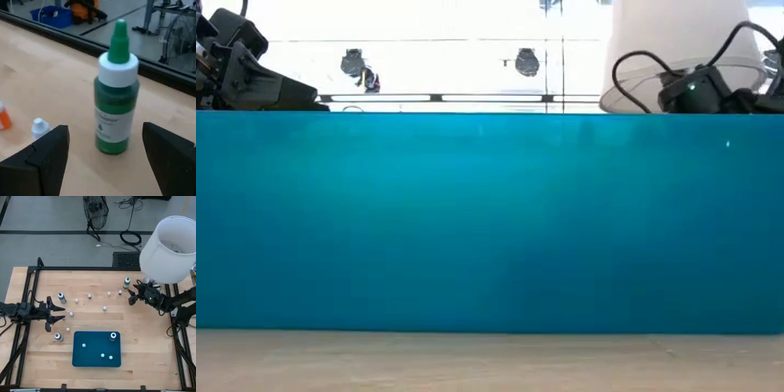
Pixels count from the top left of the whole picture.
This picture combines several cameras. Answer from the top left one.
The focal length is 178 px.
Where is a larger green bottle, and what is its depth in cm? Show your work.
Position in the image: (117, 98)
Opposite edges: (93, 82), (138, 90)
Size in pixels = √((138 − 93)² + (90 − 82)²) = 46 px
Physical size ≈ 3.4 cm
Depth = focal length × physical size ÷ size in pixels = 178 × 3.4 ÷ 46 = 13.2 cm
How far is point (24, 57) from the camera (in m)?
0.322
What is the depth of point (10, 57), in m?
0.325
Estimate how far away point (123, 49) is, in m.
0.114
